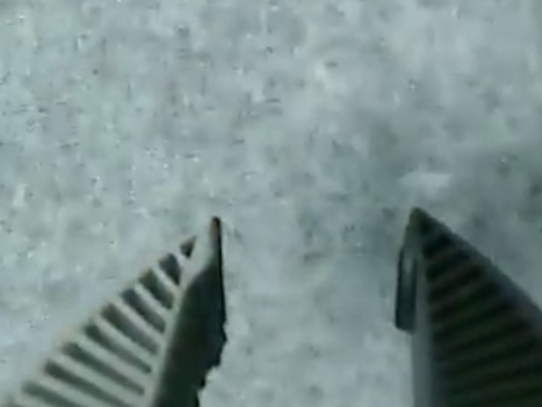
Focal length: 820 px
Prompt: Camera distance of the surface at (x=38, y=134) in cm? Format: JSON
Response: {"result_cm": 18.4}

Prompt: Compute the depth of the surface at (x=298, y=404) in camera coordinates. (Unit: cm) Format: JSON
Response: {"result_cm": 16.6}

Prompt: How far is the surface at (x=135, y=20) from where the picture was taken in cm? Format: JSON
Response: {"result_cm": 17.9}

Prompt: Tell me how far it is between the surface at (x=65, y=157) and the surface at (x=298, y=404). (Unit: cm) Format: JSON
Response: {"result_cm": 7.3}

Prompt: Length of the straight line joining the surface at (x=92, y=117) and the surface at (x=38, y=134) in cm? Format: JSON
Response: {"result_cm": 1.3}

